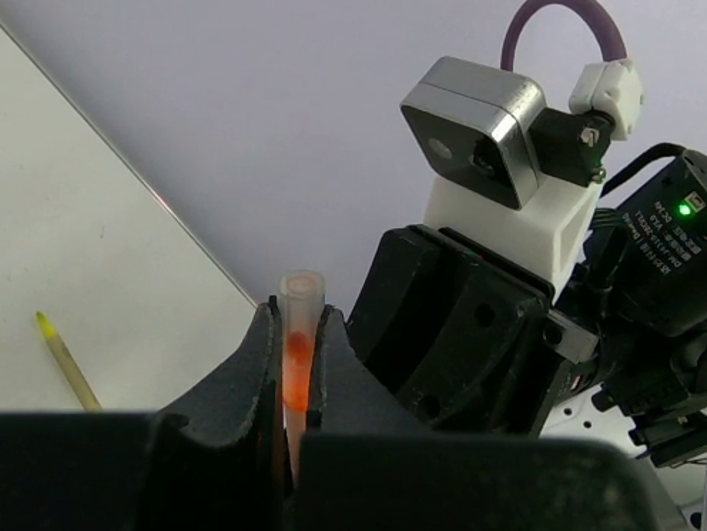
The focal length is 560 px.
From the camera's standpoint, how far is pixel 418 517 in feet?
0.099

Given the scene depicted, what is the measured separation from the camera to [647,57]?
61.6 cm

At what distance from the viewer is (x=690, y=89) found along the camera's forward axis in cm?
62.3

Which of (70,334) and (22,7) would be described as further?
(22,7)

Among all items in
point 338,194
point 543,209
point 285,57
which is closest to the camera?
point 543,209

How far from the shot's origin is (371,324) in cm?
19.6

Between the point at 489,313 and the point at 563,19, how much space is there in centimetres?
55.1

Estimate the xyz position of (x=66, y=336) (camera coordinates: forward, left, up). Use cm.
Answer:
(47.9, 25.2, -6.2)

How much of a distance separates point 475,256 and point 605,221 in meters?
0.078

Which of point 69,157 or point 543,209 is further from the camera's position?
point 69,157

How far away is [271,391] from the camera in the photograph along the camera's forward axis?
0.293 ft

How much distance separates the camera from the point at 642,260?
0.720 ft

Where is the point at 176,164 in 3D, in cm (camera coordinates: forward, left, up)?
(74.3, 24.0, 13.6)

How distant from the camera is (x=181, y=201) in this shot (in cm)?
76.4

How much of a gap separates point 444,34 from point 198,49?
0.977 feet

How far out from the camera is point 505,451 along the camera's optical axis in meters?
0.033

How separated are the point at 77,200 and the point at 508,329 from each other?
0.544 meters
